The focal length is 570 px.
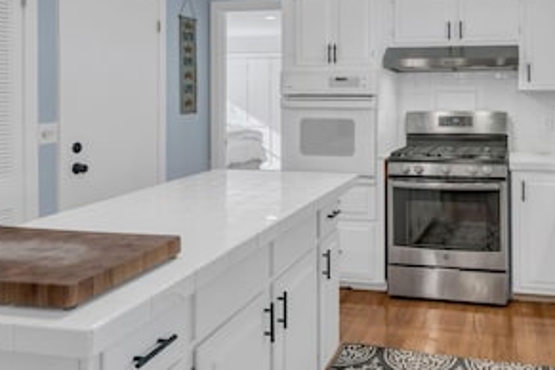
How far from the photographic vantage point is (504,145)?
3865 mm

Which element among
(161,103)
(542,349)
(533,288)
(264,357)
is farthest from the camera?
(161,103)

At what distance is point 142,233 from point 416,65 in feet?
8.63

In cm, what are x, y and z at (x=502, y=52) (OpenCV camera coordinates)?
(149, -88, 353)

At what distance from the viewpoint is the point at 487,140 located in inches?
155

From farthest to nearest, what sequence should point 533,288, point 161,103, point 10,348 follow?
1. point 161,103
2. point 533,288
3. point 10,348

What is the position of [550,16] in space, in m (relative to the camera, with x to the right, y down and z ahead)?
(1.83, -1.13, 3.49)

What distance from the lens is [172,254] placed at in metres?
1.46

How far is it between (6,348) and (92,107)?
8.91 ft

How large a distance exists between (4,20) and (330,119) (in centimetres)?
195

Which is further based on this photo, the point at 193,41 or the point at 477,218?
the point at 193,41

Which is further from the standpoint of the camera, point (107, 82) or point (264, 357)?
point (107, 82)

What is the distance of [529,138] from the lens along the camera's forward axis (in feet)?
12.7

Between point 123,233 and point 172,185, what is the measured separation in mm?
1044

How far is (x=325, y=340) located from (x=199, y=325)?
1.19 meters

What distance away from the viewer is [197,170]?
4.78m

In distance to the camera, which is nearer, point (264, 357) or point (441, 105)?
point (264, 357)

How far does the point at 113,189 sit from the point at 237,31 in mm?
5592

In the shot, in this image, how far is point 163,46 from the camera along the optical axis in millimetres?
4218

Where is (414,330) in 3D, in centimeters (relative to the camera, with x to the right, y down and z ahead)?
(80, 82, 328)

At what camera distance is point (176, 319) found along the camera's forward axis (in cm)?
146

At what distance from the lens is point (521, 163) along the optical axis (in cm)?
339

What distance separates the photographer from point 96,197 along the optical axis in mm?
3754
